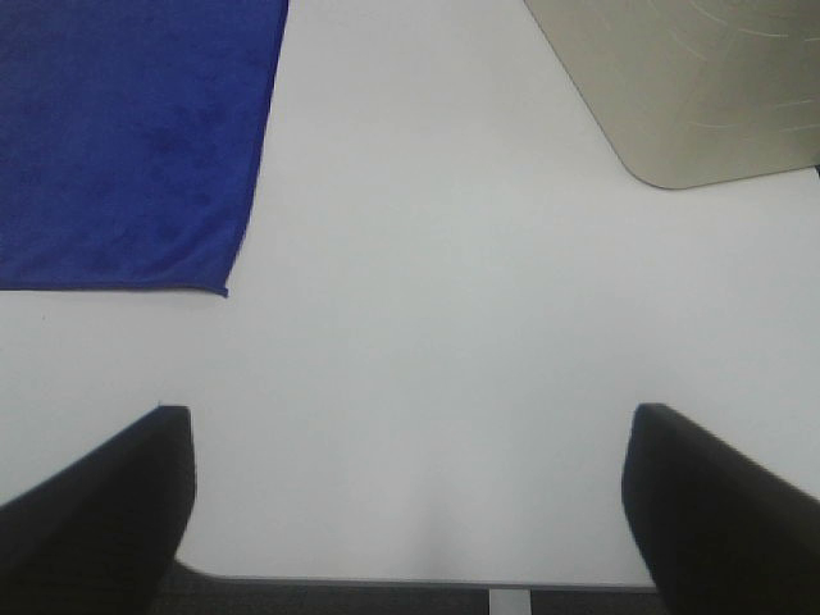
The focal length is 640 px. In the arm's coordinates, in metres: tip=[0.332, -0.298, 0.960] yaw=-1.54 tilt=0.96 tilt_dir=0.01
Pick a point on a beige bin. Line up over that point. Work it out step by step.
Beige bin: at (679, 90)
Where the gripper would land: below the picture
Offset right in the picture ≈ 0.165 m
Offset up in the picture ≈ 0.261 m
Picture right, in the arm's axes = (cos(yaw), sin(yaw)) = (cos(-1.54), sin(-1.54)) = (0.031, -1.000)
Picture up, in the arm's axes = (-sin(yaw), cos(yaw)) = (1.000, 0.031)
Move = offset right × picture right + offset up × picture up = 0.165 × (0.031, -1.000) + 0.261 × (1.000, 0.031) = (0.266, -0.157) m
Target = tip + move = (0.332, -0.298) + (0.266, -0.157) = (0.598, -0.455) m
Distance to move = √(0.266² + (-0.157)²) = 0.309 m
Already lined up (within 0.02 m)? 0.309 ≥ 0.02, so no
